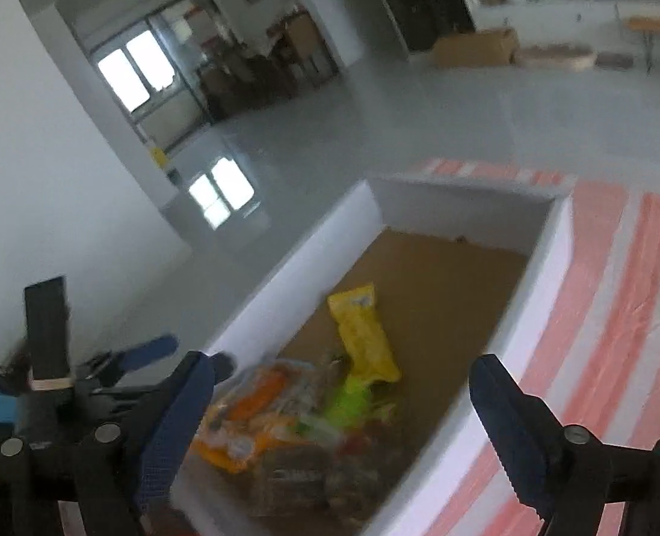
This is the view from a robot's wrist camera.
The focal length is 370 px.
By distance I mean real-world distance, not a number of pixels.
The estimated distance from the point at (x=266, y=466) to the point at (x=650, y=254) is 52.8 cm.
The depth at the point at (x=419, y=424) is 32.6 cm.
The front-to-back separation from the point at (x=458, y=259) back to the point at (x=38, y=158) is 76.3 cm.
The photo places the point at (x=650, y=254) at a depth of 34.3 cm.
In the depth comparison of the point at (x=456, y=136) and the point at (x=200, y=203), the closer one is the point at (x=456, y=136).
